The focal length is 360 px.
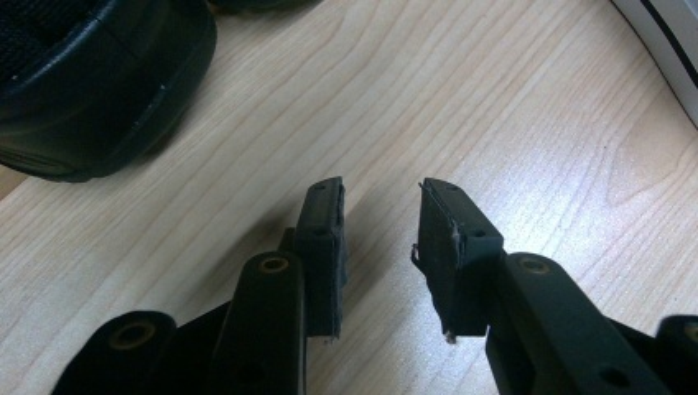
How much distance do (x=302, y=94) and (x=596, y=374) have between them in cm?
12.6

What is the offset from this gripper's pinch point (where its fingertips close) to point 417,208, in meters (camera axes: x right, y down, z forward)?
(0.016, -0.004, 0.020)

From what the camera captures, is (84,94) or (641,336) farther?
(84,94)

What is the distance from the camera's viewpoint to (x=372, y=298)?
0.414 feet

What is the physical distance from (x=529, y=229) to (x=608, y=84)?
0.07 meters

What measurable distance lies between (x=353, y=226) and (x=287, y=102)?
0.06 meters

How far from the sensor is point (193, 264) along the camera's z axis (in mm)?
127

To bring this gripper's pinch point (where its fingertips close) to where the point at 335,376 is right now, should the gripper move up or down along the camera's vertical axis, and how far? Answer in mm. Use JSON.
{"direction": "down", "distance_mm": 53}

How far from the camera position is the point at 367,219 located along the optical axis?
0.434 ft

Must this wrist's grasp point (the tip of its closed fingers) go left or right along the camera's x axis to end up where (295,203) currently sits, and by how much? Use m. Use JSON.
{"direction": "left", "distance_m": 0.029}

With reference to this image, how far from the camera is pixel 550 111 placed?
0.14 m

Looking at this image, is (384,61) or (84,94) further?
(384,61)

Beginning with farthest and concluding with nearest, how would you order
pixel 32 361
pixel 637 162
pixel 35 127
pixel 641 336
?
pixel 637 162
pixel 32 361
pixel 35 127
pixel 641 336

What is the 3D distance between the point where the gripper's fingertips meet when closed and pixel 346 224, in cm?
2.1

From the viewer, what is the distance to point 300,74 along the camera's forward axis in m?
0.14

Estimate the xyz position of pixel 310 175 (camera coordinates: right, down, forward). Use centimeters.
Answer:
(-1.5, -0.9, 13.5)

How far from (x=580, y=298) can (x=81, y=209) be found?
15.4 centimetres

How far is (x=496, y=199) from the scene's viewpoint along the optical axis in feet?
0.44

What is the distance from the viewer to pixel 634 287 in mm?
130

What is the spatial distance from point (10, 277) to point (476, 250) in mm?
153

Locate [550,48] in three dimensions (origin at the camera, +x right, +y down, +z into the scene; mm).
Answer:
(85, -63, 150)

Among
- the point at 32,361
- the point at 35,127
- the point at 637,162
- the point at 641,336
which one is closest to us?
the point at 641,336

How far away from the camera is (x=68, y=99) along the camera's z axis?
0.09 metres

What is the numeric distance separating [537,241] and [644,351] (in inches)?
3.00

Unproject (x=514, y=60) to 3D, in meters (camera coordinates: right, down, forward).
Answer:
(0.069, -0.058, 0.148)

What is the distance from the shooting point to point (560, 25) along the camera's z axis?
153 millimetres

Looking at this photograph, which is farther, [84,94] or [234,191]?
[234,191]
